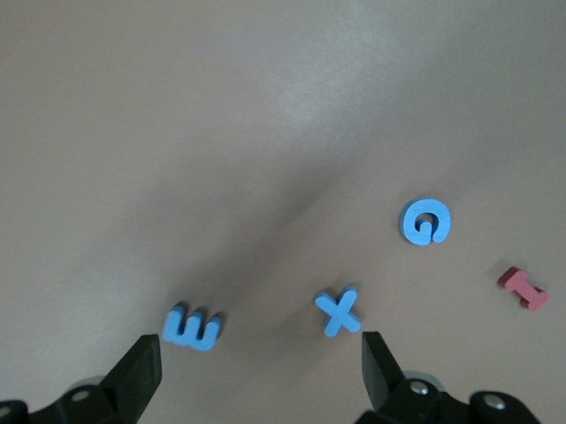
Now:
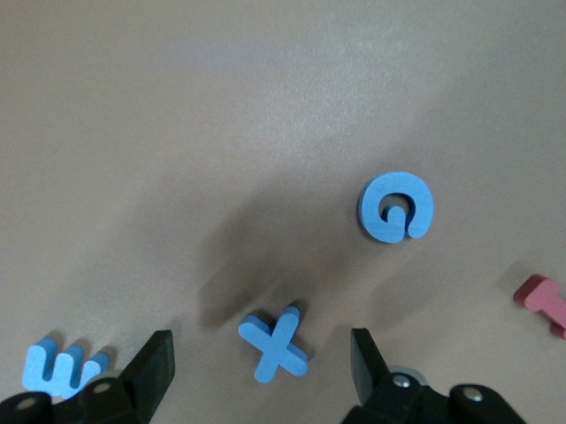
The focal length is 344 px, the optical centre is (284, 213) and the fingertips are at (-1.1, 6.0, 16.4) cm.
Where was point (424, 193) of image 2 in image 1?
[445, 213]
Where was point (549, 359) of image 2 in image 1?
[517, 322]
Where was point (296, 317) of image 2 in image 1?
[355, 293]
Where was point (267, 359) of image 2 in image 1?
[334, 321]
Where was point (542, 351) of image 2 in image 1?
[513, 316]
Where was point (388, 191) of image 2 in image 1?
[421, 211]
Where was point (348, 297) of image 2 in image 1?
[388, 279]
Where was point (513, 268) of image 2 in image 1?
[499, 262]
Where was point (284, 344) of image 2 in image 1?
[346, 311]
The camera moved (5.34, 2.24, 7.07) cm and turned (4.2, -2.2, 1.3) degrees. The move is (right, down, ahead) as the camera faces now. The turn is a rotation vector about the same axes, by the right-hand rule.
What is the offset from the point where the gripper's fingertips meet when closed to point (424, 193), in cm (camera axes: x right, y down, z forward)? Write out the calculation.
In image 1: (445, 213)
Lens distortion: small
With the camera's turn undone = (445, 213) rotated by (-4.2, 2.2, -1.3) degrees = (462, 235)
Parallax in y = 235 - 193 = 42 px
Pixels from centre = 235 - 213 = 22 px
Depth = (focal length × move down - pixels from centre × move ahead) / parallax = (344 × 2.24 - 22 × 7.07) / 42 = (770.56 - 155.54) / 42 = 615.02 / 42 = 14.6 cm
Right of the camera = (x - centre x) × depth / focal length = (424 - 284) × 14.6 / 344 = 5.9 cm
Down from the camera = (y - centre y) × depth / focal length = (193 - 213) × 14.6 / 344 = -0.8 cm
Offset = (right, down, depth) - fingertips = (5.9, -0.8, 14.6) - (-1.1, 6.0, 16.4) = (7.0, -6.8, -1.8) cm
Between the fingers? no
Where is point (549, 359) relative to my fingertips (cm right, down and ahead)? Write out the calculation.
In image 1: (517, 322)
Lens distortion: small
With the camera's turn undone = (517, 322) rotated by (-4.2, 2.2, -1.3) degrees = (546, 348)
Parallax in y = 348 - 359 = -11 px
Pixels from centre = 348 - 213 = 135 px
Depth = (focal length × move down - pixels from centre × move ahead) / parallax = (344 × 2.24 - 135 × 7.07) / (-11) = (770.56 - 954.45) / (-11) = -183.89 / (-11) = 16.7 cm
Right of the camera ≈ 13.0 cm
Down from the camera ≈ 7.2 cm
Offset = (right, down, depth) - fingertips = (13.0, 7.2, 16.7) - (-1.1, 6.0, 16.4) = (14.1, 1.2, 0.3) cm
Between the fingers? no
